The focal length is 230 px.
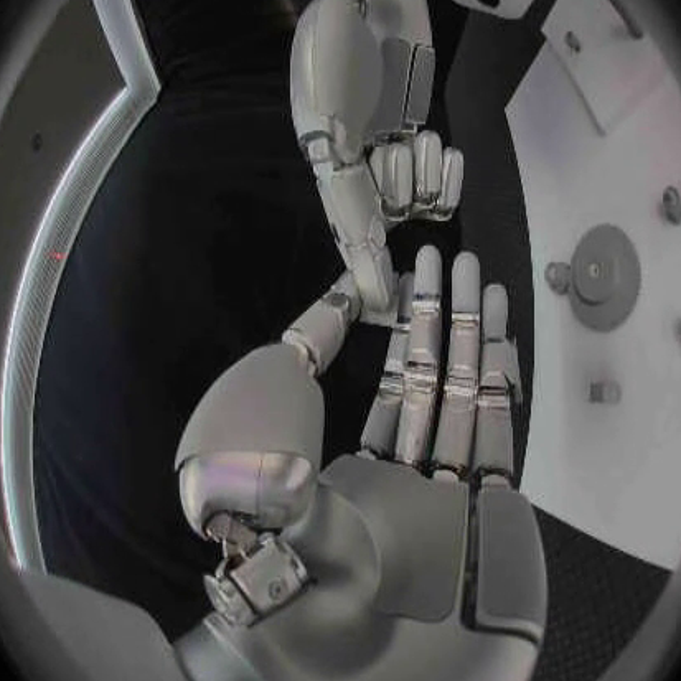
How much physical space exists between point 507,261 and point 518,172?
92 mm

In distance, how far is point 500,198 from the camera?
0.225 meters

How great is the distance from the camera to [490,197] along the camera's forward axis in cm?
25.0

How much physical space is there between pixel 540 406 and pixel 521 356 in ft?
0.160

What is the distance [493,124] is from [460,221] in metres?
0.156

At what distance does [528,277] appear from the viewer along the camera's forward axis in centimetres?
17.5

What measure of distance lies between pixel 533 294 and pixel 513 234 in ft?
0.239

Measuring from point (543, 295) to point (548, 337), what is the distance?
3.3cm

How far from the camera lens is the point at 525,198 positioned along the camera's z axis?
6.84 inches

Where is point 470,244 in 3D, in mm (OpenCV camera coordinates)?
(212, -124, 311)

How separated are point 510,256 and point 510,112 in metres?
0.167

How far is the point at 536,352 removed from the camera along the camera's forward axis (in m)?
0.156

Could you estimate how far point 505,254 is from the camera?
218mm

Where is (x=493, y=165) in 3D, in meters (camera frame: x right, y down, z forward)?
(0.223, -0.203, 0.235)

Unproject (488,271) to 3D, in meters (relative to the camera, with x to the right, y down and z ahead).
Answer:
(0.202, -0.074, 0.255)

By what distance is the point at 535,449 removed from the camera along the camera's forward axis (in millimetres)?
141

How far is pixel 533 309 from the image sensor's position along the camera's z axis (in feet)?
0.545

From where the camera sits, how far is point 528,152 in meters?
0.158
